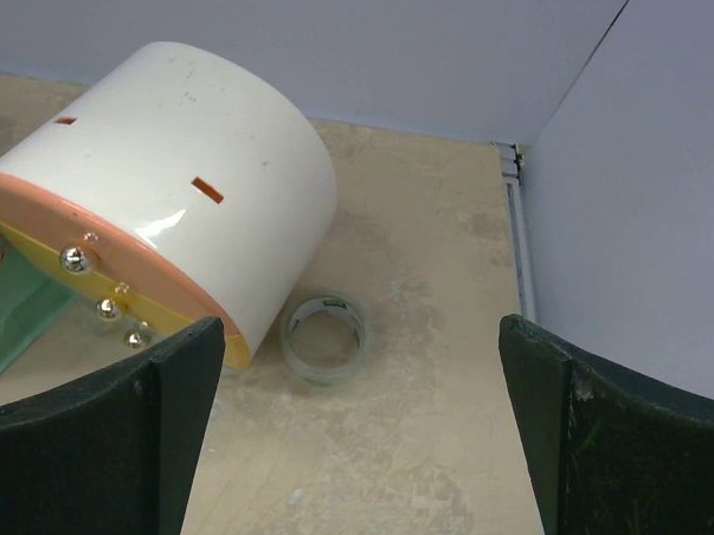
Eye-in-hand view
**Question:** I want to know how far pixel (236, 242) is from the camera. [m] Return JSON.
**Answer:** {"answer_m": 0.320}

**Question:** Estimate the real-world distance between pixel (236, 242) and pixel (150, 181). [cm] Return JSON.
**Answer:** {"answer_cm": 6.5}

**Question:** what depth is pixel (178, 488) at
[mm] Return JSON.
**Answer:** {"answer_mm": 112}

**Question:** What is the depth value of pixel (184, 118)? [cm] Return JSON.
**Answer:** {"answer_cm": 32.7}

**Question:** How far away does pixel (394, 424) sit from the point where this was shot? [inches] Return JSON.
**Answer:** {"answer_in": 19.3}

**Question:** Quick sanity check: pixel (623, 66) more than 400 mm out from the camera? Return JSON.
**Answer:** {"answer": true}

